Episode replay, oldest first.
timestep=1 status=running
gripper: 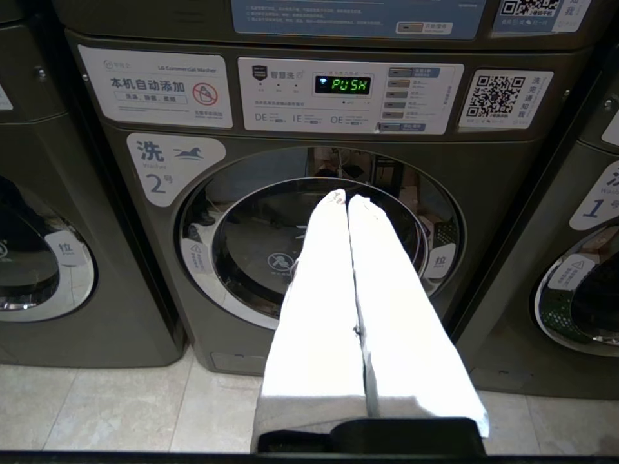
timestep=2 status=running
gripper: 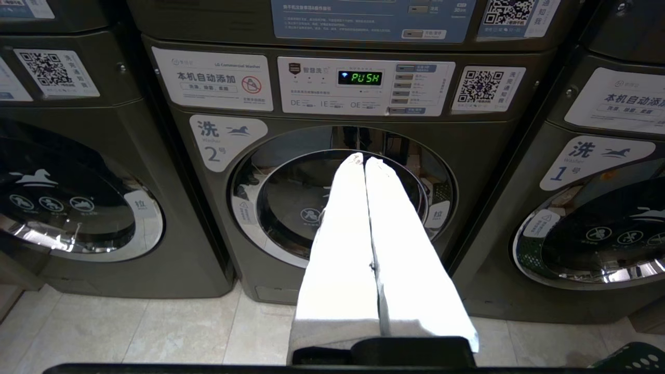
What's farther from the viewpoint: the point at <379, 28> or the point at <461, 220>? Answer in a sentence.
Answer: I'd go with the point at <461, 220>.
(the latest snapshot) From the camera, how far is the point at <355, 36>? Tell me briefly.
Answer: Roughly 19.6 in.
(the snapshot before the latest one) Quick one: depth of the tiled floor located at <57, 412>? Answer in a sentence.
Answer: The depth is 46.3 in.
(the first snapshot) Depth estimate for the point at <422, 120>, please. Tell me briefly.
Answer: Looks like 22.8 in.
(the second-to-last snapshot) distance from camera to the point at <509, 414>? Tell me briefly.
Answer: About 47.4 in from the camera.
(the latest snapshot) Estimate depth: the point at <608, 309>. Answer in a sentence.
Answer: It's roughly 45.0 in from the lens.
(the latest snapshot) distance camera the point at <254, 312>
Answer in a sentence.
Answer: The camera is 49.5 in from the point at <254, 312>.
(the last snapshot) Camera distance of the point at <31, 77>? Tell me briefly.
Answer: 22.6 in or so.
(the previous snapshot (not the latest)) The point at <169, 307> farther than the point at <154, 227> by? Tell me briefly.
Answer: By about 14.1 in.
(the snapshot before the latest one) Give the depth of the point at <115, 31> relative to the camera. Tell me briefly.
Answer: Roughly 19.7 in from the viewpoint.
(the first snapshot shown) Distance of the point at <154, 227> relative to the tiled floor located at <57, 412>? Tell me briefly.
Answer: Somewhere around 30.7 in.
